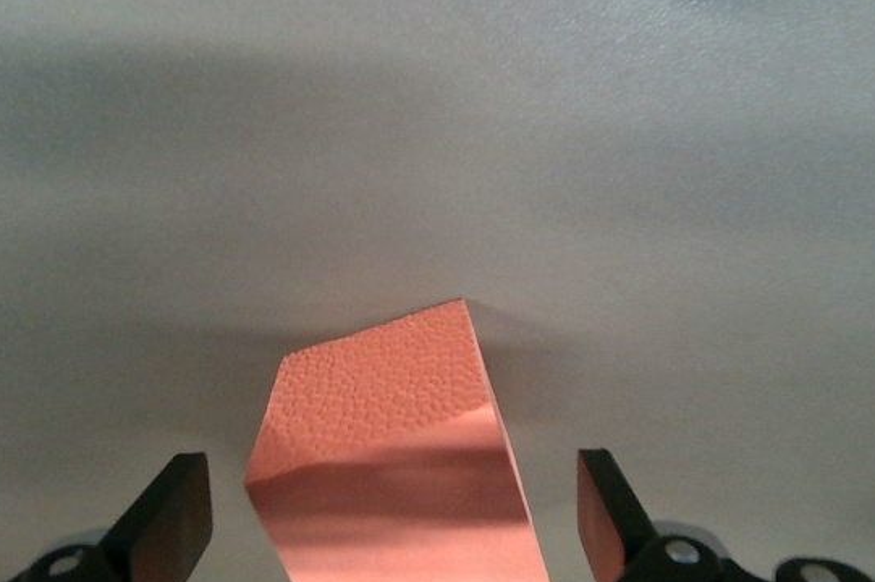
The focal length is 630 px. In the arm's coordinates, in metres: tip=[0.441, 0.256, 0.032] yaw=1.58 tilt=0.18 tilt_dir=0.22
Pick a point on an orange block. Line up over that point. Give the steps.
Orange block: pixel (390, 469)
Going straight down, the gripper lands at: (394, 458)
Offset right in the image ≈ 0.000 m
Offset up in the image ≈ 0.015 m
Image right, in the arm's axes = (cos(yaw), sin(yaw)) = (cos(1.58), sin(1.58)) = (-0.009, 1.000)
Image up, in the arm's axes = (-sin(yaw), cos(yaw)) = (-1.000, -0.009)
Move = offset right * image right + offset up * image up = 0.000 * (-0.009, 1.000) + 0.015 * (-1.000, -0.009) = (-0.015, 0.000) m
Goal = tip + move = (0.441, 0.256) + (-0.015, 0.000) = (0.426, 0.256) m
Length of the move = sqrt((-0.015)^2 + 0.000^2) = 0.015 m
Lined up before the move (within 0.02 m)? 0.015 < 0.02, so yes
